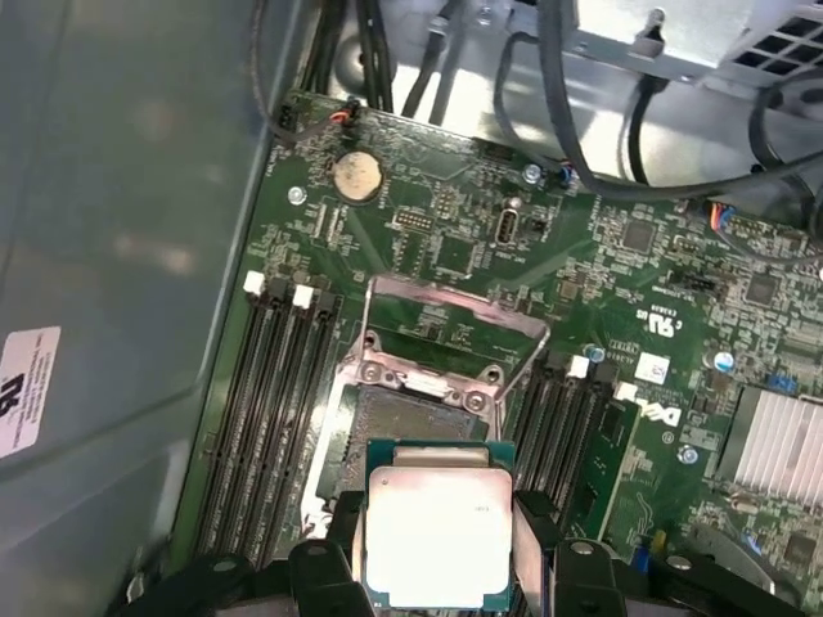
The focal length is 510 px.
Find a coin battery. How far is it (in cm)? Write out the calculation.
Pixel: (358, 175)
Endpoints: (350, 152), (363, 199)
Apparent size = √((363 − 350)² + (199 − 152)²) = 49 px
Physical size ≈ 2.1 cm
Depth = focal length × physical size ÷ apparent size = 510 × 2.1 ÷ 49 = 21.9 cm
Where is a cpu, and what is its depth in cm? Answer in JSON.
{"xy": [439, 534], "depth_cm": 15.1}
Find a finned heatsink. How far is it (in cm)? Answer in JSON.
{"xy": [779, 445], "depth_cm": 21.4}
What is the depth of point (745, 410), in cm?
21.8
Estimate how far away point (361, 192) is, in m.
0.215
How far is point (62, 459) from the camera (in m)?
0.138
